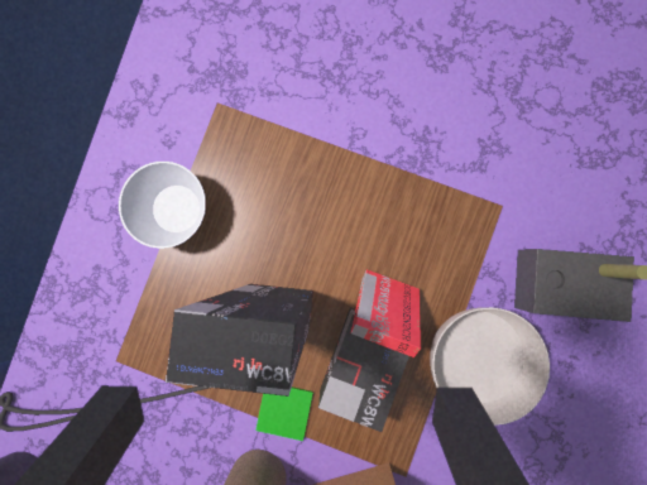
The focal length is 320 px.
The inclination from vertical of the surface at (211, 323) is 90°.
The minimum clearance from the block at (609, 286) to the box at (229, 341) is 8.2 in.
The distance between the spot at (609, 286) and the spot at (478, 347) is 5.2 in.
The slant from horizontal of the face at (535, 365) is 76°.
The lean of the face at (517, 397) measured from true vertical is 17°.
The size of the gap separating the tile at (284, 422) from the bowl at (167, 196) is 6.5 in.
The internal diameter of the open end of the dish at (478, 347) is 4.1 in.
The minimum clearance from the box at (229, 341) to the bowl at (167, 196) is 2.7 in.
